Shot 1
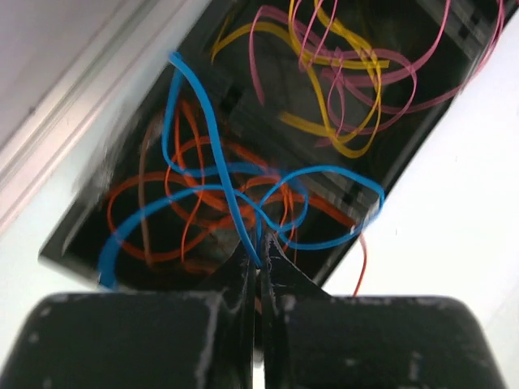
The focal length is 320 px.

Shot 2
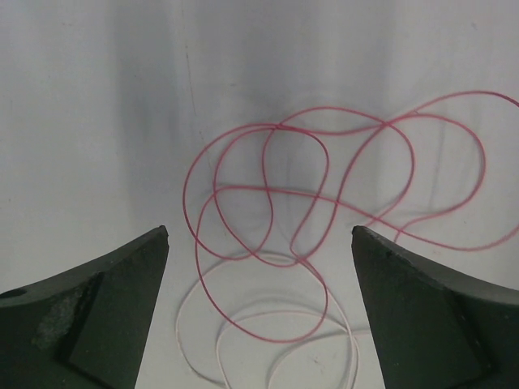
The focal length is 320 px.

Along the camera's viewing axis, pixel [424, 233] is twenty centimetres out.
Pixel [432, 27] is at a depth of seventeen centimetres.
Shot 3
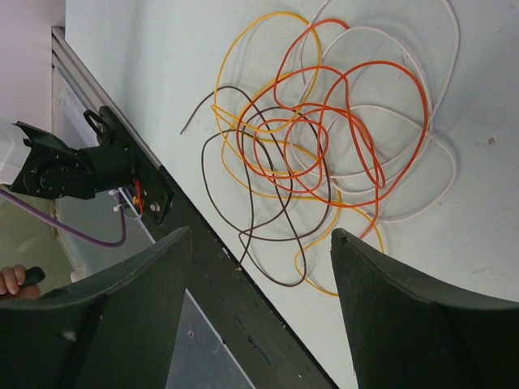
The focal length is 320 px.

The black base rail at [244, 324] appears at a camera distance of thirty-eight centimetres.
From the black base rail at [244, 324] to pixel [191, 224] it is fourteen centimetres.
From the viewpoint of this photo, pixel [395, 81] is twenty centimetres away.
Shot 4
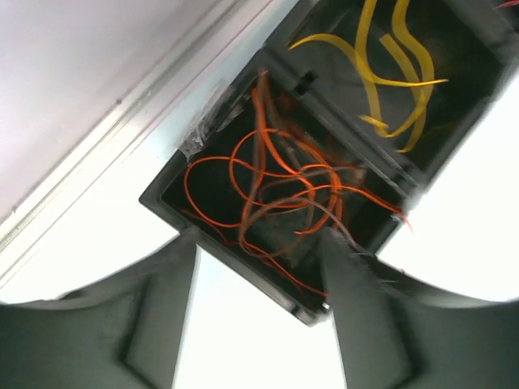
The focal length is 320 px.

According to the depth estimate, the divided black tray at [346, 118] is twenty-one centimetres from the camera.
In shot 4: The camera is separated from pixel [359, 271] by ten centimetres.
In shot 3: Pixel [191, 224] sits forty centimetres from the camera.
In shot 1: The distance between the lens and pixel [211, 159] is twenty-four centimetres.
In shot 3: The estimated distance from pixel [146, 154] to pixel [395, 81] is thirty-three centimetres.
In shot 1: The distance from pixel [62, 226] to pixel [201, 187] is ten centimetres.
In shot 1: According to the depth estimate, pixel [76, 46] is twenty-four centimetres from the camera.
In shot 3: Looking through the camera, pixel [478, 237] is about nineteen centimetres away.
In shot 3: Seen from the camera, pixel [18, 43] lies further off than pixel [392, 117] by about thirty-three centimetres.
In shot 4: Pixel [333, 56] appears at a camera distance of twenty-eight centimetres.
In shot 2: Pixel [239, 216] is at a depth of nineteen centimetres.
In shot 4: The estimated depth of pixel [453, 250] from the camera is thirty-two centimetres.
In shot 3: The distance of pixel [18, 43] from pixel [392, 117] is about sixty-four centimetres.
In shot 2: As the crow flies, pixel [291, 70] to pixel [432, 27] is eight centimetres.
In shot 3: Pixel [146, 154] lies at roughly forty-three centimetres from the camera.
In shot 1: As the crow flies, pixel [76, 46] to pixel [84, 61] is one centimetre.
